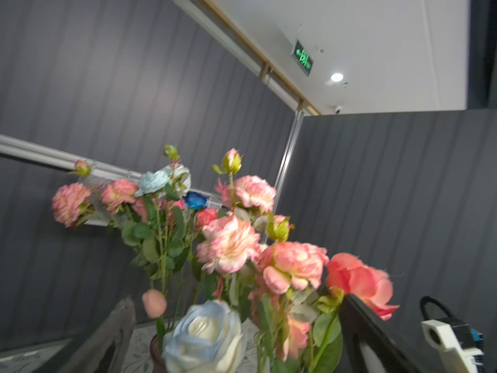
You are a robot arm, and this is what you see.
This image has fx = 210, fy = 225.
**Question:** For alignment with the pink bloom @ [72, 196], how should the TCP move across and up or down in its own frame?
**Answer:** left: 11.9 inches; down: 4.0 inches

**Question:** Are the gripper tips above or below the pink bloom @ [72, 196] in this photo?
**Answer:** below

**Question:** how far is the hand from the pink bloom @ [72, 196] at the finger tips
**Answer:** 16.8 inches

